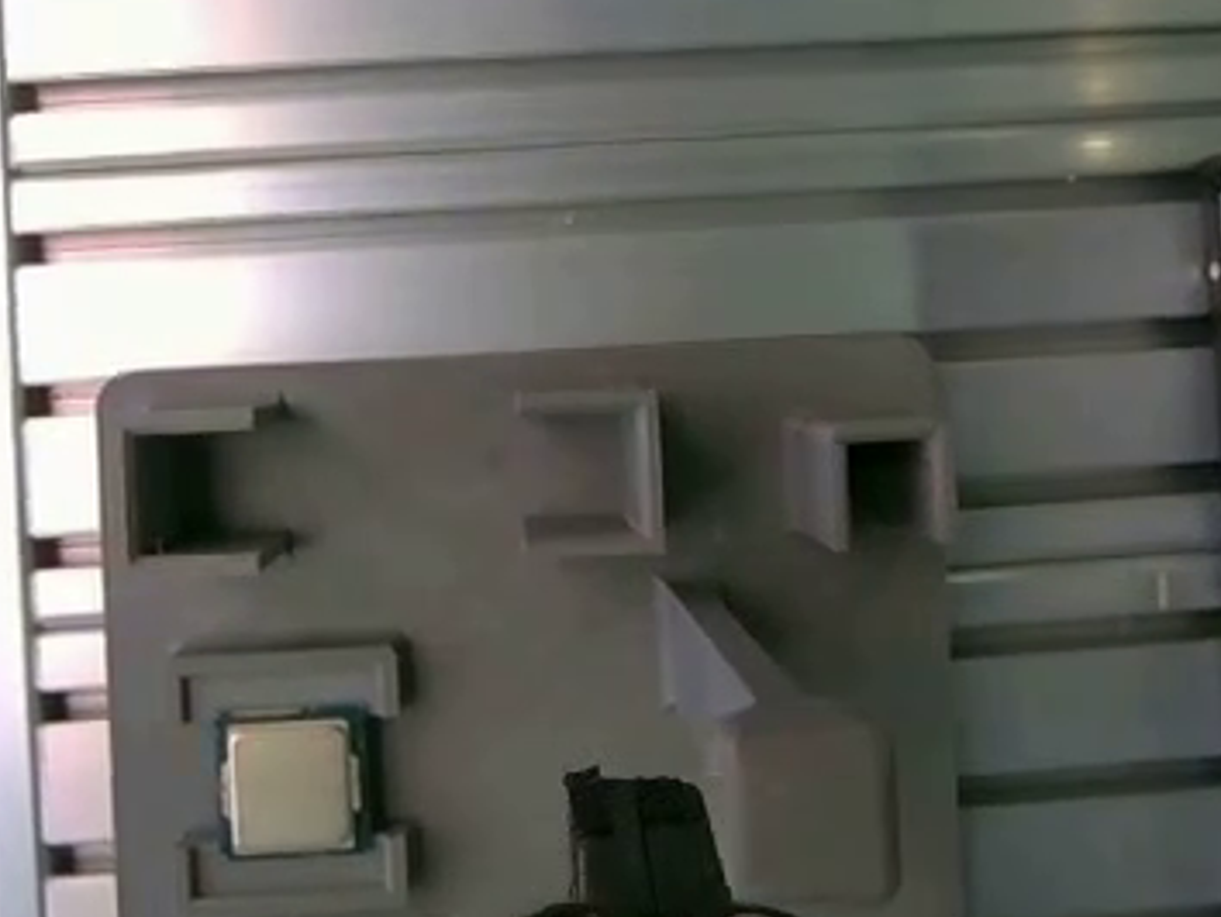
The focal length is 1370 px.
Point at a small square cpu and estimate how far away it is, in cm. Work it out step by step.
Position in the image: (294, 763)
Edges: (222, 784), (367, 784)
Size in the image = 367 - 222 = 145 px
Real size: about 3.6 cm
Distance from the camera = focal length * real size / size in the image = 1370 * 3.6 / 145 = 34.0 cm
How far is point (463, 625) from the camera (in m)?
0.352
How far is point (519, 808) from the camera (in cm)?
35.2
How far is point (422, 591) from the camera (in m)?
0.352
